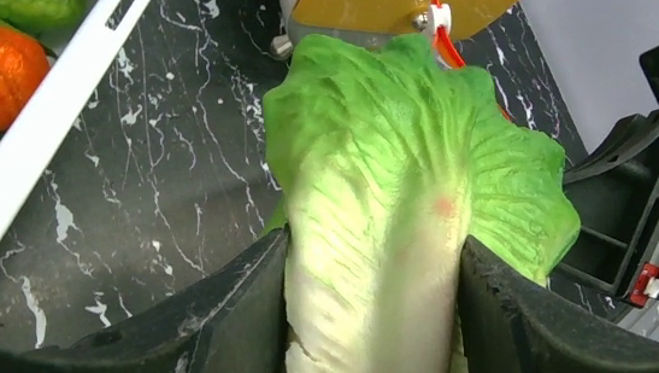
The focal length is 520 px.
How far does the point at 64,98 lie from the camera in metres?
0.29

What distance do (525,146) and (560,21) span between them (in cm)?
76.6

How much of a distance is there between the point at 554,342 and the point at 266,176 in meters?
0.44

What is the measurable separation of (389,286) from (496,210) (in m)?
0.05

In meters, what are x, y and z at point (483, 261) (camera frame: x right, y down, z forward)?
(0.035, 0.017, 0.116)

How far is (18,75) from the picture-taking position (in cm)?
33.4

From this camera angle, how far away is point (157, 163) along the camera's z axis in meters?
0.45

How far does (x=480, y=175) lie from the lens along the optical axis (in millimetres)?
158

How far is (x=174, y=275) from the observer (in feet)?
1.43

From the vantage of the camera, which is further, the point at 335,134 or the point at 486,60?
the point at 486,60

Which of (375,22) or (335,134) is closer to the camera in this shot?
(335,134)

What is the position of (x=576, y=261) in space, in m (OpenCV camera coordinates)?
(0.124, 0.038, 0.251)

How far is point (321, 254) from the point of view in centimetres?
13.4

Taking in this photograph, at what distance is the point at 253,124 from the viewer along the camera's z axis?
0.51m

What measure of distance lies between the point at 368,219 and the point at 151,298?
329 millimetres

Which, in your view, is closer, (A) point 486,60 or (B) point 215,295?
(B) point 215,295

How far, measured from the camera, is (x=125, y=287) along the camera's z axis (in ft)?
1.36

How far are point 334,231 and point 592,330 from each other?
0.07 metres

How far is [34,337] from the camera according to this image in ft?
1.24

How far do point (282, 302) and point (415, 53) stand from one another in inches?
3.39

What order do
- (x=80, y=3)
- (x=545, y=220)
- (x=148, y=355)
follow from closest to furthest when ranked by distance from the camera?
(x=148, y=355)
(x=545, y=220)
(x=80, y=3)

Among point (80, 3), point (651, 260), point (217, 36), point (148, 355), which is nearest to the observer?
point (148, 355)

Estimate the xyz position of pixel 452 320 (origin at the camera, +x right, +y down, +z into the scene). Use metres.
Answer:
(0.031, 0.034, 0.129)
